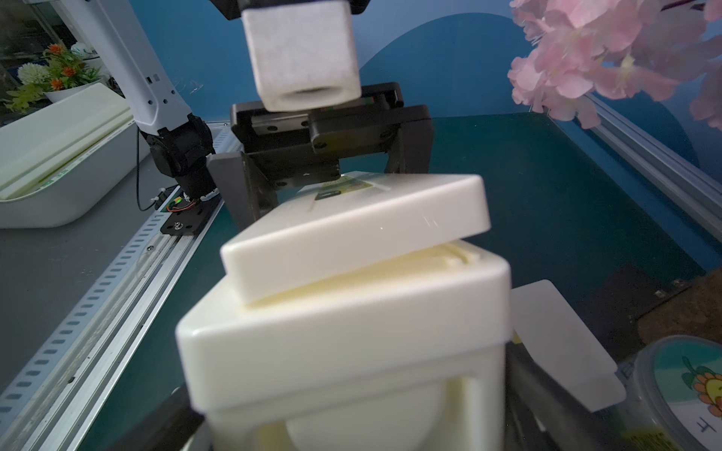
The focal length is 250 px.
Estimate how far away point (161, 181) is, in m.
0.598
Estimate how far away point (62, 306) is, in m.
0.375
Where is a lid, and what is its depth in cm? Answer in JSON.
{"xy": [354, 221], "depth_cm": 5.7}
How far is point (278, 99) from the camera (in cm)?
7.8
